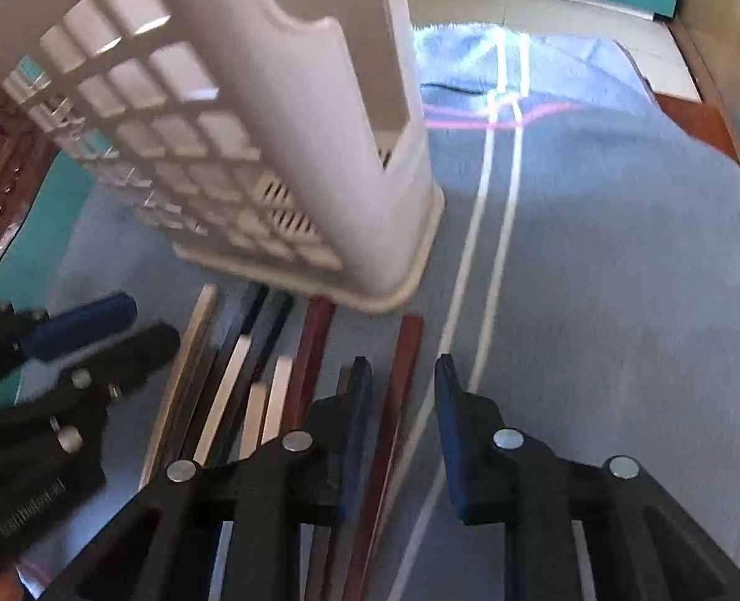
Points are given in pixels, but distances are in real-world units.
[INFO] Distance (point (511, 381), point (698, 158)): 12 cm
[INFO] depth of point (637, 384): 11 cm
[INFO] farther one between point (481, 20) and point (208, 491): Point (481, 20)
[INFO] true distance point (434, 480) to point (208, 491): 8 cm
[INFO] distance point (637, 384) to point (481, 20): 126 cm
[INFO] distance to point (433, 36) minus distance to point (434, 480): 6 cm
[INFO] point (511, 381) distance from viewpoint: 13 cm
